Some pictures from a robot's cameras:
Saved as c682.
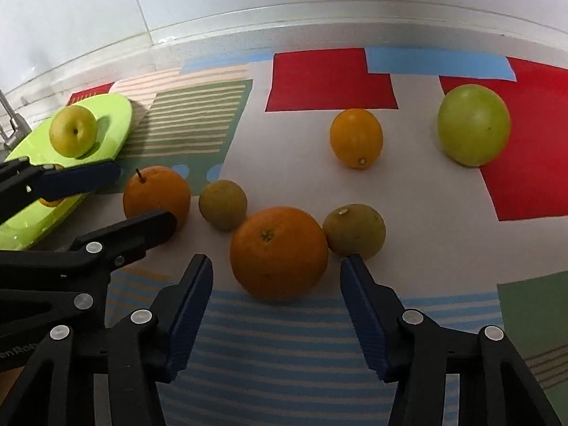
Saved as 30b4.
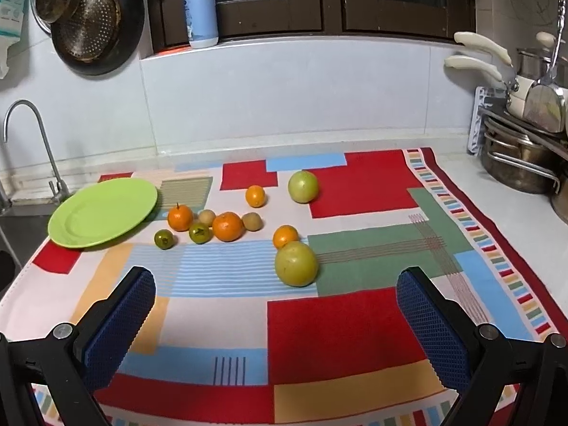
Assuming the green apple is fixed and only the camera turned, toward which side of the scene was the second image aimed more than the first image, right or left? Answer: left
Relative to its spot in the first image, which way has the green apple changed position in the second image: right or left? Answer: right
